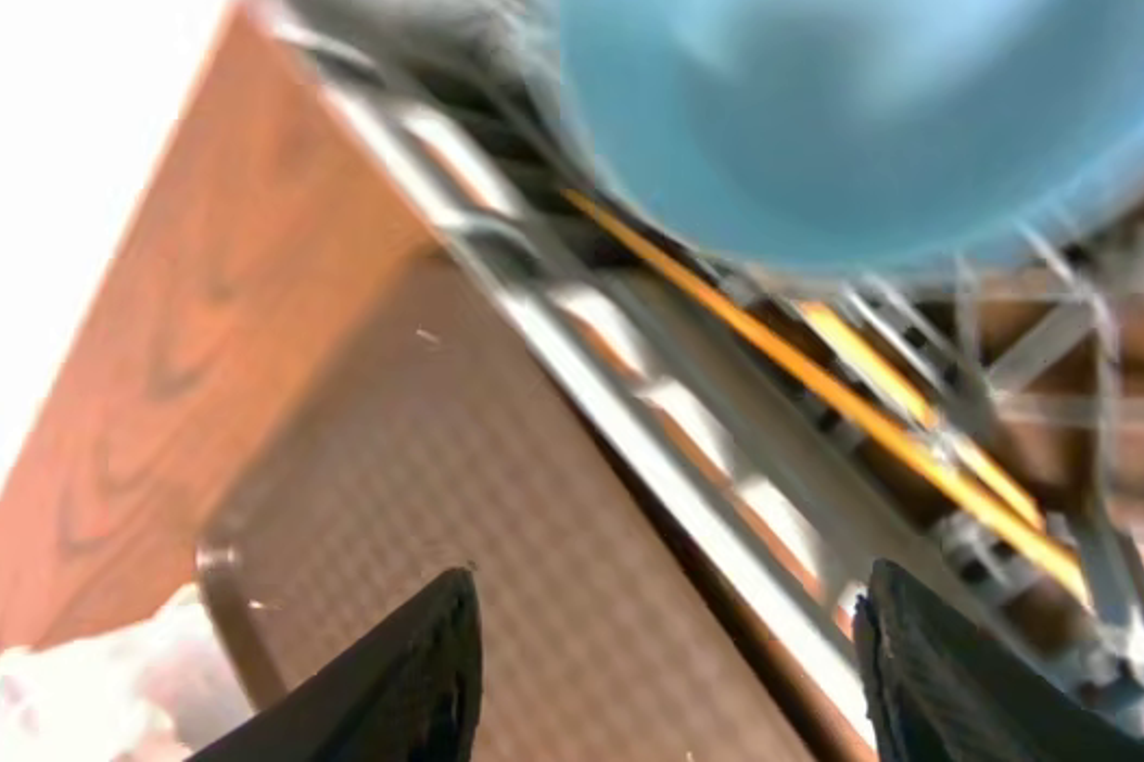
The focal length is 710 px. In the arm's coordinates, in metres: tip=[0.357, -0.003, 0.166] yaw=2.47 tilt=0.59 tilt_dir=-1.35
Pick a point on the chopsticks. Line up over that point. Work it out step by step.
Chopsticks: at (882, 372)
Where the gripper would land: (879, 445)
Gap right in the image ≈ 0.000 m
Gap up in the image ≈ 0.024 m
Image right, in the arm's axes = (cos(yaw), sin(yaw)) = (cos(2.47), sin(2.47)) = (-0.783, 0.622)
Image up, in the arm's axes = (-sin(yaw), cos(yaw)) = (-0.622, -0.783)
Move = gap right × image right + gap up × image up = 0.000 × (-0.783, 0.622) + 0.024 × (-0.622, -0.783) = (-0.015, -0.019) m
New position = tip + move = (0.357, -0.003) + (-0.015, -0.019) = (0.342, -0.022) m
Length of the move = √((-0.015)² + (-0.019)²) = 0.024 m
Lined up to begin with (within 0.02 m)? 0.024 ≥ 0.02, so no
